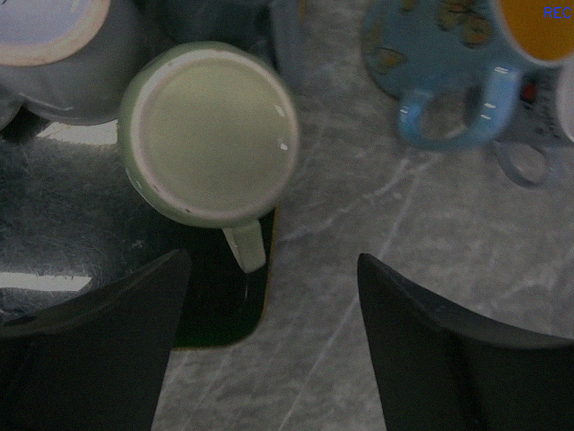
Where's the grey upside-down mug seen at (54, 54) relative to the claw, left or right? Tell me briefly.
I'm going with left.
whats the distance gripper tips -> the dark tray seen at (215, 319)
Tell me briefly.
I'd put it at 13 cm.
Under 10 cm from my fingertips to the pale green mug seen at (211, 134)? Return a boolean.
True
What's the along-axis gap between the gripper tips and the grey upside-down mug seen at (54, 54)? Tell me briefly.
About 4 cm.
